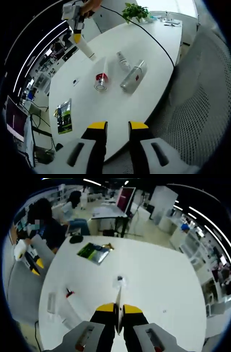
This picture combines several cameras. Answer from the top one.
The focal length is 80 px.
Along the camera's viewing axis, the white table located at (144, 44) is 356 millimetres out.
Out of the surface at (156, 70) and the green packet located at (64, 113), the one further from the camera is the green packet located at (64, 113).
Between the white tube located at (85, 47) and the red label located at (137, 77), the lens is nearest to the red label.
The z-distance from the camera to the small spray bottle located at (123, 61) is 276 millimetres.
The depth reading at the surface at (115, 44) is 482 millimetres.
